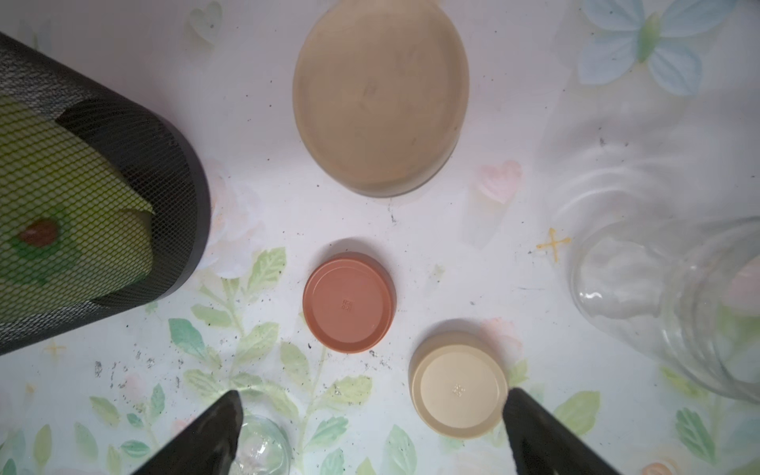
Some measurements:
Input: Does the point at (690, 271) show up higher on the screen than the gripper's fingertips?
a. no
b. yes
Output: b. yes
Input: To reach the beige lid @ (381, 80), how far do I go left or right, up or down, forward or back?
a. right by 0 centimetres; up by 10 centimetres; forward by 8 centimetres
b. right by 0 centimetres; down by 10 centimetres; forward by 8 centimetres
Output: a. right by 0 centimetres; up by 10 centimetres; forward by 8 centimetres
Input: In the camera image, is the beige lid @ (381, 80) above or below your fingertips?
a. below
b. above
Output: b. above
